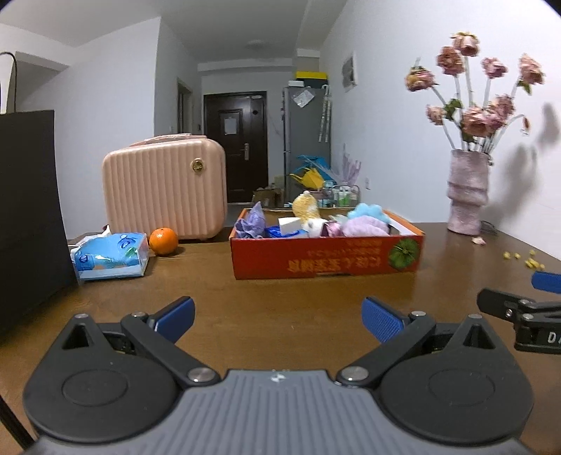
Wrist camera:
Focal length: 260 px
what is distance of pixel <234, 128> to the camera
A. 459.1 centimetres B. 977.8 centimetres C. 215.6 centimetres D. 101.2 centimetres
A. 459.1 centimetres
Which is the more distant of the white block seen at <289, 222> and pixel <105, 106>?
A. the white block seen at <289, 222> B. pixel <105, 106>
B. pixel <105, 106>
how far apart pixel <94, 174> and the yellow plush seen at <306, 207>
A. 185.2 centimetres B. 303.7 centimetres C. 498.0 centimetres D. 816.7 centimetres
B. 303.7 centimetres
